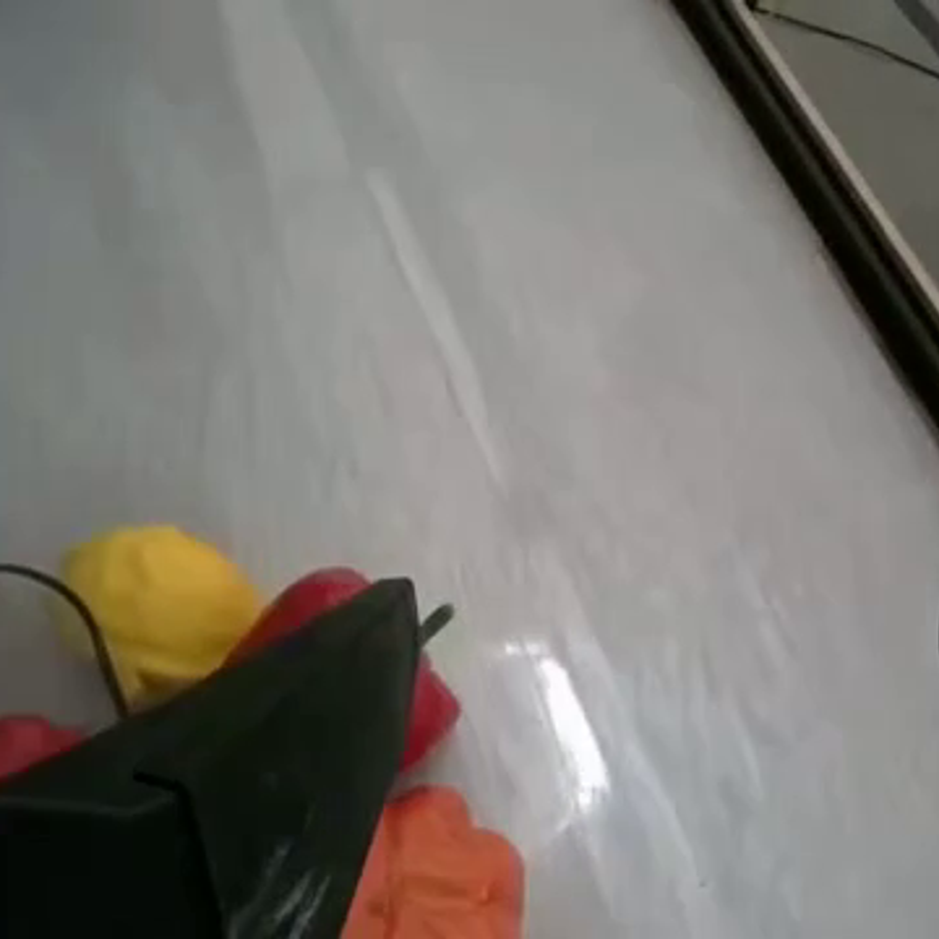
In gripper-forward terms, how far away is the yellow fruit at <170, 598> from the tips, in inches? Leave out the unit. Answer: 5.7
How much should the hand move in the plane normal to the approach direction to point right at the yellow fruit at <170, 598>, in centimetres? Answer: 14.7 left and 7.6 down
